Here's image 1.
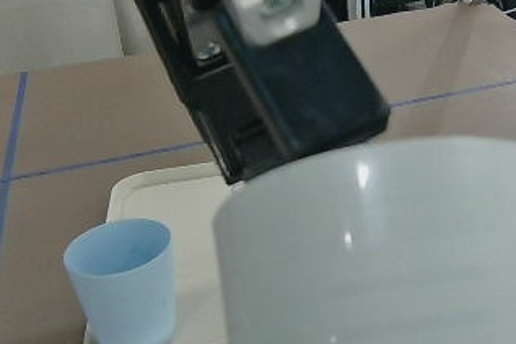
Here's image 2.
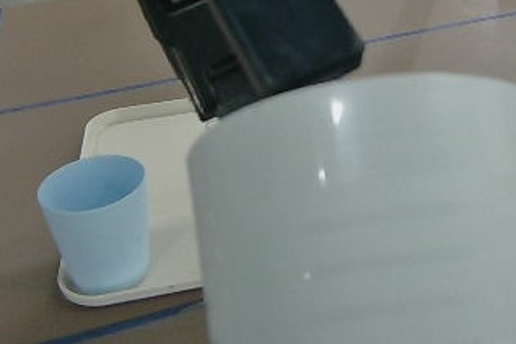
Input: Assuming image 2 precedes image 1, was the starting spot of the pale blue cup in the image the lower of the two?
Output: No.
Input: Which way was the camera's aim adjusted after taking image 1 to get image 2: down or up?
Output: Down.
